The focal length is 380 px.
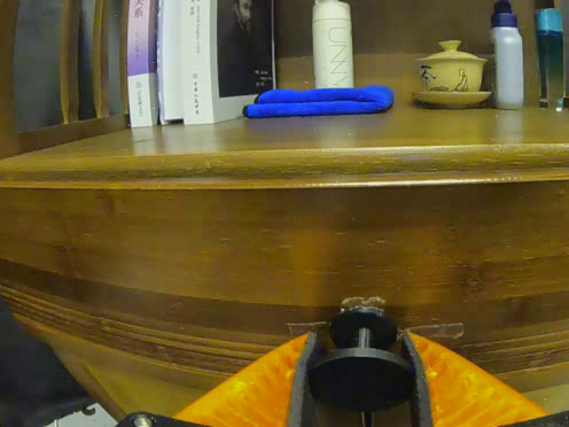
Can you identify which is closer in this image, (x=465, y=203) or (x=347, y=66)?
(x=465, y=203)

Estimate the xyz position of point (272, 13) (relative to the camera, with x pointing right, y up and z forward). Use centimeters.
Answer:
(-2.8, 29.3, 42.4)

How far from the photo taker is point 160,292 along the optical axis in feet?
0.580

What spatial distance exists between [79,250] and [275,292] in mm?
112

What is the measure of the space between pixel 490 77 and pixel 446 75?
0.065 meters

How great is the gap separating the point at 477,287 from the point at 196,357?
0.141 m

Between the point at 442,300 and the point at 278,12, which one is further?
the point at 278,12

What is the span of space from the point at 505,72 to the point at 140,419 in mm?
418

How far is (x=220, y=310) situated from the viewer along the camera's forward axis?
0.555 ft

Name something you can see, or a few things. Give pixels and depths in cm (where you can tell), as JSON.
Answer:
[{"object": "countertop", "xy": [372, 144]}, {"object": "drawer knob", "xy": [360, 372], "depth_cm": 11.6}, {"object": "cloth", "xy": [320, 100], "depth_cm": 33.7}]

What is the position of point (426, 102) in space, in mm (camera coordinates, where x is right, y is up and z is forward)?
(148, 135, 362)

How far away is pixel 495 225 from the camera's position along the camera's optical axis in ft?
0.424

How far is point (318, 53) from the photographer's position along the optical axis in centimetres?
36.6

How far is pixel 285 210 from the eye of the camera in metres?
0.148

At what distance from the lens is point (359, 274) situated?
0.485ft

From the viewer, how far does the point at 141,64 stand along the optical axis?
34.8 centimetres

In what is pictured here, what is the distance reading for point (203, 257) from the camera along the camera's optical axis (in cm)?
16.4

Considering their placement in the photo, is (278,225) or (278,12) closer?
(278,225)
